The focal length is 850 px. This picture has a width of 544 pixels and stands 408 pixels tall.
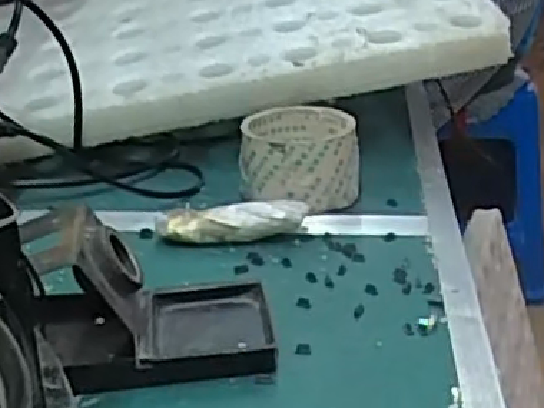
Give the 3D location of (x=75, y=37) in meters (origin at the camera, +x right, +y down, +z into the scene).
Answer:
(-0.192, -0.163, 0.828)

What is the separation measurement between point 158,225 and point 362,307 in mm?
161

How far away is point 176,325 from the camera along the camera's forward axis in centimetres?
46.9

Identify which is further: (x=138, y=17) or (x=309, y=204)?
(x=138, y=17)

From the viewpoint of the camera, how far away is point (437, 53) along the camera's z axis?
0.67 m

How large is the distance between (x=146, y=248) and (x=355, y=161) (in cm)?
16.3

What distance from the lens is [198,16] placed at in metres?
0.80

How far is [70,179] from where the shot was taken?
631 mm

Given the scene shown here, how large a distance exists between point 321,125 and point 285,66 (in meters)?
0.06

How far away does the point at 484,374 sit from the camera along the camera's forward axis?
16.53 inches

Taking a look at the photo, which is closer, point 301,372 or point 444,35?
point 301,372

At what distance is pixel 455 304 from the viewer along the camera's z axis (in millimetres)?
483

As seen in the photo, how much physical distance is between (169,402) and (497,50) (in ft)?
1.43

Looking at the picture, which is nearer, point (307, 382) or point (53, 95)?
point (307, 382)

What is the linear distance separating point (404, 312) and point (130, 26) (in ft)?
1.48

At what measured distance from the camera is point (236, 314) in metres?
0.48

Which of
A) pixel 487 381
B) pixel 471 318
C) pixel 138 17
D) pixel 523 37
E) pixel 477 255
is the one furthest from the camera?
pixel 523 37

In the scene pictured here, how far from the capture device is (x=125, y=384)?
424mm

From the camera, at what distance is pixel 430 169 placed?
0.68 meters

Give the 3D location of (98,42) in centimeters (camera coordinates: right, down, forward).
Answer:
(-16.3, -15.2, 79.4)

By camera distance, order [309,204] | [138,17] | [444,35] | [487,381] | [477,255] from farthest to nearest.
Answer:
[477,255]
[138,17]
[444,35]
[309,204]
[487,381]

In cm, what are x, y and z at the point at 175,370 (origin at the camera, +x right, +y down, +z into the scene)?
(-4.7, 8.2, 42.5)
